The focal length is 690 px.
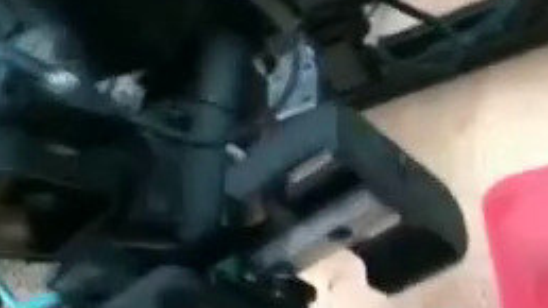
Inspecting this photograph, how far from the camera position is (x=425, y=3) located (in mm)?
685

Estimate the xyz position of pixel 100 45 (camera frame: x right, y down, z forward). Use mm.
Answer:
(-57, -35, 227)

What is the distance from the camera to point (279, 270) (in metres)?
0.179

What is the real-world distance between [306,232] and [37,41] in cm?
11.8

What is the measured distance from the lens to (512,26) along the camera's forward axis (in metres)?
0.562

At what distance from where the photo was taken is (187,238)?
19.2cm

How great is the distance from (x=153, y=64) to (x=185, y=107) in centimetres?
2.0

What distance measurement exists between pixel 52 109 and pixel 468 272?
0.309 metres

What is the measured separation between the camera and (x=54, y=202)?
0.605ft

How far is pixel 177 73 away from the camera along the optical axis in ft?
0.810

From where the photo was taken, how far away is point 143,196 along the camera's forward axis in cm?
19.9

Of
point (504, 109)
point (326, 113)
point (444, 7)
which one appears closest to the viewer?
point (326, 113)

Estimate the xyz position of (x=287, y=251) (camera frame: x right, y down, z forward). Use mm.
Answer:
(3, 25, 172)

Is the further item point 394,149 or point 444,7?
point 444,7

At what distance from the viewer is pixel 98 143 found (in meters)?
0.195

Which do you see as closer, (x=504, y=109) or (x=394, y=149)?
(x=394, y=149)

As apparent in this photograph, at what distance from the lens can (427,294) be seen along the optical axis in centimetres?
42.0

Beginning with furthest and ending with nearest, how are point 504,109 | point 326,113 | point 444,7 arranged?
1. point 444,7
2. point 504,109
3. point 326,113

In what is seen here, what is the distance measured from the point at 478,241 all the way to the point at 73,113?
31.7 centimetres

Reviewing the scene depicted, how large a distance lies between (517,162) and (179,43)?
0.998ft

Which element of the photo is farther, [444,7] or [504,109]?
[444,7]

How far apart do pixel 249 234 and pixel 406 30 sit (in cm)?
48.6

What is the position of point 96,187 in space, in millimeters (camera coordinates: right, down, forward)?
(-49, 10, 188)
